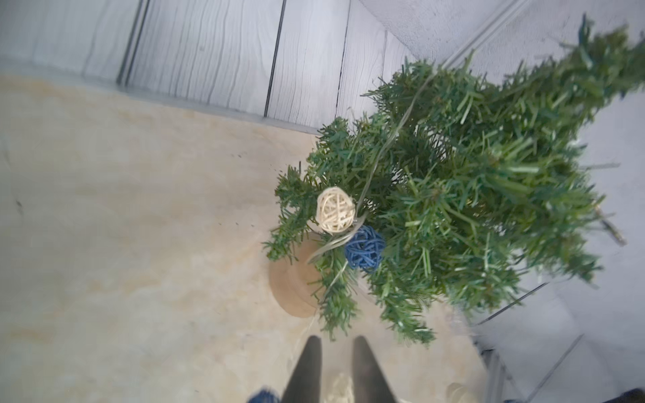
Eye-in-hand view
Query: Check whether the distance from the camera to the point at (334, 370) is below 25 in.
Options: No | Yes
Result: Yes
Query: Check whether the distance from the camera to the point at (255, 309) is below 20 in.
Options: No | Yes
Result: Yes
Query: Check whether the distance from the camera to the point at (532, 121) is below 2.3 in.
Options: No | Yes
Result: No
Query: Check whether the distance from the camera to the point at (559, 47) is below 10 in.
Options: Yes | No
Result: No
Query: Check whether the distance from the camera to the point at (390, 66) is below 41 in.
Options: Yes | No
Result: Yes
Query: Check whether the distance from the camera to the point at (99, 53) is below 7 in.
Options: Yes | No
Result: No
